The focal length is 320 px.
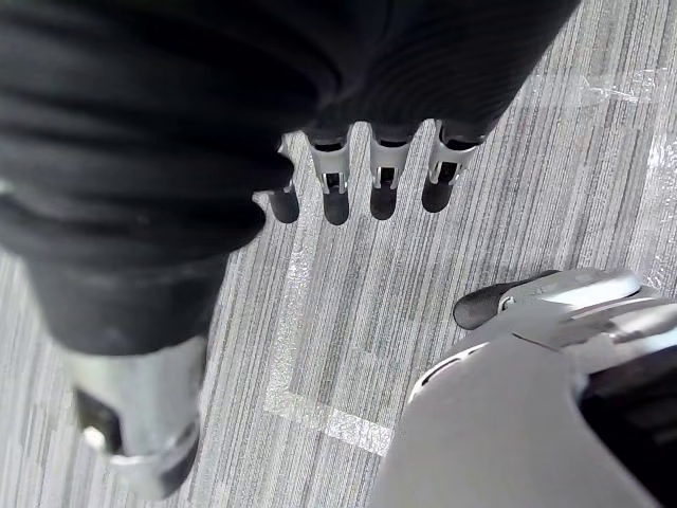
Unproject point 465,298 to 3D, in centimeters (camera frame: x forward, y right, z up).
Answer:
(51.4, 21.8, -5.2)

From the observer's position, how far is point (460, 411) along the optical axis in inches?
4.71

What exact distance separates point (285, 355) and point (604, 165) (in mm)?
626

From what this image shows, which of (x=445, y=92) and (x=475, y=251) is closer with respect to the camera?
(x=445, y=92)

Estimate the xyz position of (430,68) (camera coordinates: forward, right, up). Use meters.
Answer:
(0.068, 0.021, 0.042)

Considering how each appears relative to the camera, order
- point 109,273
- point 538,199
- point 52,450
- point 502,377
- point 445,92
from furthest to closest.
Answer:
point 52,450
point 538,199
point 502,377
point 445,92
point 109,273

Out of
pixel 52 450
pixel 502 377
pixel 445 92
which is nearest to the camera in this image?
pixel 445 92

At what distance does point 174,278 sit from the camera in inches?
2.33

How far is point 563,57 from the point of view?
504 mm

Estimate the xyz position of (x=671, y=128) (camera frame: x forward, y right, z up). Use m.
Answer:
(0.455, 0.499, 0.202)

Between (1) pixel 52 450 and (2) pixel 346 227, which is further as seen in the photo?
(1) pixel 52 450

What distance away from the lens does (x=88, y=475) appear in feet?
2.75

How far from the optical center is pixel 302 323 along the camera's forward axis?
63.2cm

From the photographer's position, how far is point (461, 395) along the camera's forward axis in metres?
0.13

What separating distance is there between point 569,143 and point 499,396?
547mm

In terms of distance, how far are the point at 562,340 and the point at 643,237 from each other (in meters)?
0.49

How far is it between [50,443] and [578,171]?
1.40 meters

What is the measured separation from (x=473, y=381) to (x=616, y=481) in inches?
2.46

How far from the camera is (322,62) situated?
55 mm

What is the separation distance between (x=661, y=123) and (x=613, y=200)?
0.426 ft

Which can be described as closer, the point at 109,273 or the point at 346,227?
the point at 109,273

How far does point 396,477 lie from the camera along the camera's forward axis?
108 millimetres

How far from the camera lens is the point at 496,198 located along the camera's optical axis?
0.53m
